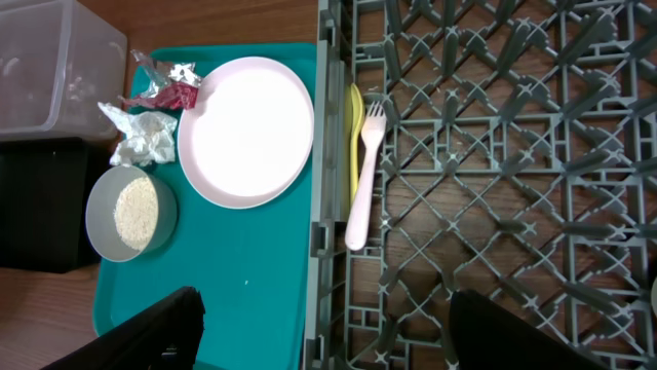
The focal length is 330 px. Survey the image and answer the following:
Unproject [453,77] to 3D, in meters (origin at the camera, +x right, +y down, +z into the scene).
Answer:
(0.131, -0.109, 0.341)

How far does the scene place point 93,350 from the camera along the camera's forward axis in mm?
59

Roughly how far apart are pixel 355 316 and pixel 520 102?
0.252 metres

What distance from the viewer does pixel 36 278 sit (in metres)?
0.512

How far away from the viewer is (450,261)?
1.082 ft

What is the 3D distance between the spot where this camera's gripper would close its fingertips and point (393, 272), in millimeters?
254

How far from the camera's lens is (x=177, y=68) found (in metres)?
0.408

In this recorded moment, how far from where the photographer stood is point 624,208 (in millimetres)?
282

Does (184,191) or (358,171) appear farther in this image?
(184,191)

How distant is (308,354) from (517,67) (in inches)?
13.14

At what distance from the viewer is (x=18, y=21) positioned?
484 mm

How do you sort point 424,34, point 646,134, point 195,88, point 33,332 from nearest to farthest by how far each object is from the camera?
1. point 646,134
2. point 424,34
3. point 195,88
4. point 33,332

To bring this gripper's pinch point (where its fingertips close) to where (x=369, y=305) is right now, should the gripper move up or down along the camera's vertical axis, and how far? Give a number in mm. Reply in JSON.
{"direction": "down", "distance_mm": 92}

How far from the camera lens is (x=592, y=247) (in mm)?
292

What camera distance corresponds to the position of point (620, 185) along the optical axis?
0.948 feet

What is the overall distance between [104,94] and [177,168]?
0.495 ft

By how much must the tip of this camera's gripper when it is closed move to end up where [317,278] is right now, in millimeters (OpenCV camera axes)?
(-6, 43, 179)

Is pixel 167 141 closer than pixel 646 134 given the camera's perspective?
No

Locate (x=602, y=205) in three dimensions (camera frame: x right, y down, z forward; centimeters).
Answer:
(24.4, 1.9, 29.1)

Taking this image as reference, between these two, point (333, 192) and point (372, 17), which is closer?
point (333, 192)

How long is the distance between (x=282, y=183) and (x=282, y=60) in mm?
159

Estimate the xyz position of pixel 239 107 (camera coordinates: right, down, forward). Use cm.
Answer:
(-11.0, -9.7, 42.5)

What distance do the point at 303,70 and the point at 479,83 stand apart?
0.662 ft

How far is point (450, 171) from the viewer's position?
13.10 inches

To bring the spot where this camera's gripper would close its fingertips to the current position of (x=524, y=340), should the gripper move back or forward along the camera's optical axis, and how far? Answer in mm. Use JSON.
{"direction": "back", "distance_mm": 32}

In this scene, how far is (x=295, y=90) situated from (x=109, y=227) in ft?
1.015

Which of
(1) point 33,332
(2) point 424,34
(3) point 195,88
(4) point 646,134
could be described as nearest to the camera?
(4) point 646,134
